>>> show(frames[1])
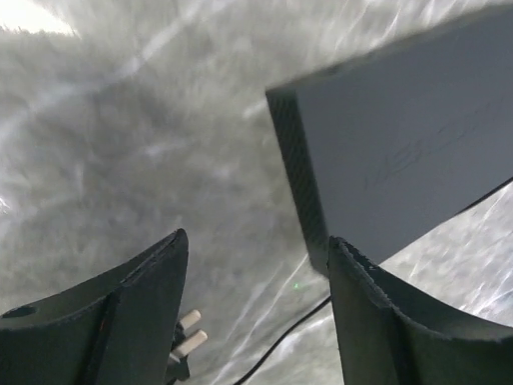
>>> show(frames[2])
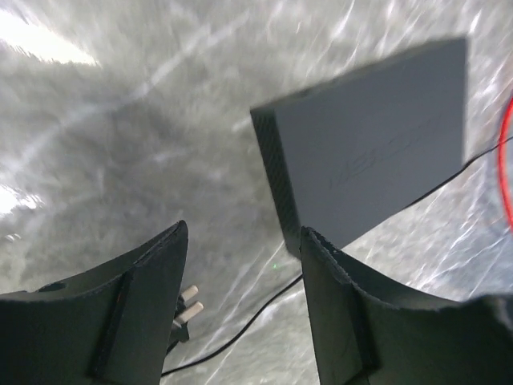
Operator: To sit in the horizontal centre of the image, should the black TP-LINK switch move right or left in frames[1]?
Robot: left
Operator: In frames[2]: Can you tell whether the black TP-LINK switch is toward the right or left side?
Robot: right
